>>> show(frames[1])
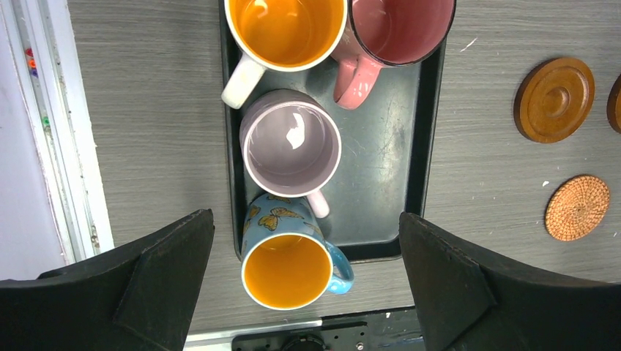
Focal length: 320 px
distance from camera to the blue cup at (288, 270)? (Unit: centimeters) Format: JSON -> {"value_cm": 34.3}
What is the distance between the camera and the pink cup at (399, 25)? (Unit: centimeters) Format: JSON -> {"value_cm": 32.1}
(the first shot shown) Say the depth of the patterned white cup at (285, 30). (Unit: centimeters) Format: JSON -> {"value_cm": 33.0}
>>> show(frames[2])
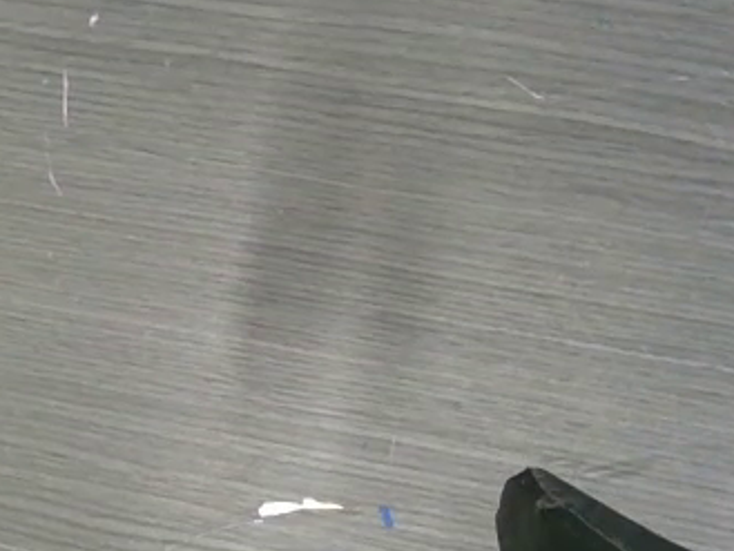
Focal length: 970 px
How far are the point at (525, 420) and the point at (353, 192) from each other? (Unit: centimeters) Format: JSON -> {"value_cm": 8.8}
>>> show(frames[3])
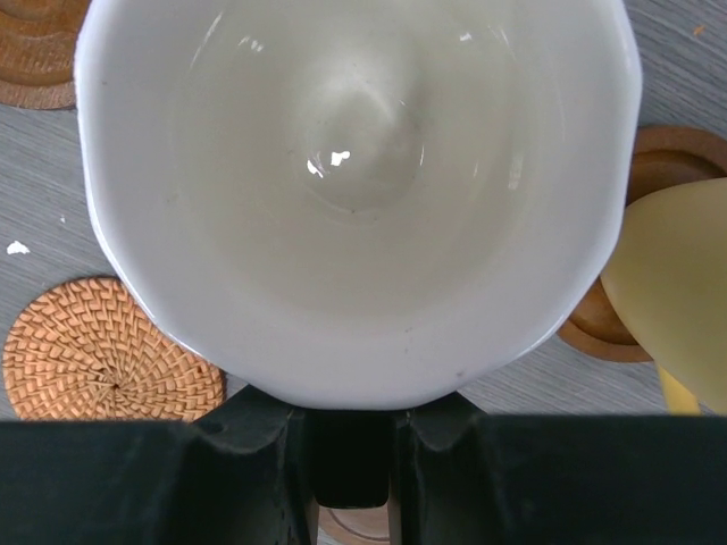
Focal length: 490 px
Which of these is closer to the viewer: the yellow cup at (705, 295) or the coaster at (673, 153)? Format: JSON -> {"value": "yellow cup"}
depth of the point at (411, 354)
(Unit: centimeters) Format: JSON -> {"value_cm": 8.4}
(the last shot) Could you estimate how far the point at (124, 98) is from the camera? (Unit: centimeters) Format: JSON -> {"value_cm": 7.3}
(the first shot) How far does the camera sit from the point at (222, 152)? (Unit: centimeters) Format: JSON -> {"value_cm": 36.6}
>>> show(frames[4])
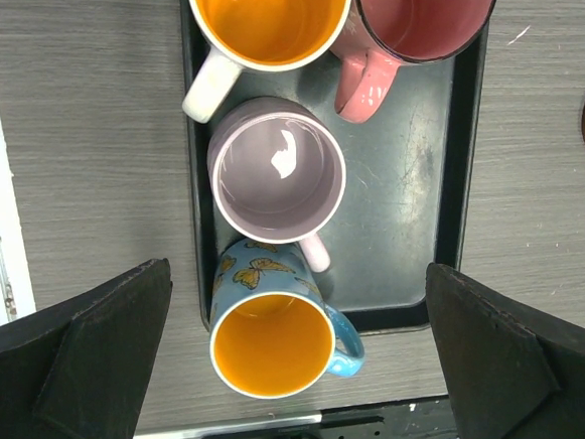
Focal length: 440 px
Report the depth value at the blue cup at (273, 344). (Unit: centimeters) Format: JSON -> {"value_cm": 34.5}
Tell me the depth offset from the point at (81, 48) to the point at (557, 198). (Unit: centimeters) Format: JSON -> {"value_cm": 9.8}
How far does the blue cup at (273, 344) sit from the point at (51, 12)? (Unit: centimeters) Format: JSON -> {"value_cm": 30.0}
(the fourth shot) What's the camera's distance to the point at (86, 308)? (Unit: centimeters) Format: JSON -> {"value_cm": 9.8}
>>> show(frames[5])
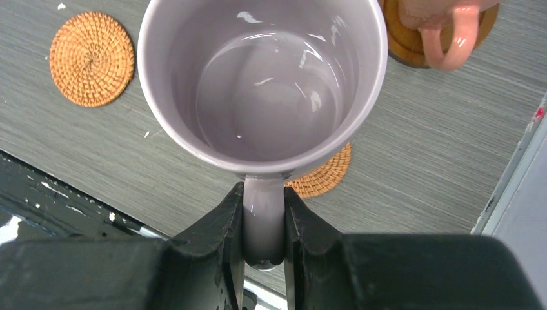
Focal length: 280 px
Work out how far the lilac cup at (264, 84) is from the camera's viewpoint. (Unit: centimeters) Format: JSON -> {"value_cm": 15.4}
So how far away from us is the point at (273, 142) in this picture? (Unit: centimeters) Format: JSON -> {"value_cm": 15.9}
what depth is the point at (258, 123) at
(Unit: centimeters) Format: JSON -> {"value_cm": 15.8}
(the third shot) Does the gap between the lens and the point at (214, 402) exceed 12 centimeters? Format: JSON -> {"value": true}
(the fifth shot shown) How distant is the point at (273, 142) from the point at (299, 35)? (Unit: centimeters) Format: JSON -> {"value_cm": 5.9}
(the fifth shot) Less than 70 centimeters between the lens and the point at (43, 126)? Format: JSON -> {"value": true}
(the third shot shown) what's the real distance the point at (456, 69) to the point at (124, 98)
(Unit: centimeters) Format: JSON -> {"value_cm": 6.1}
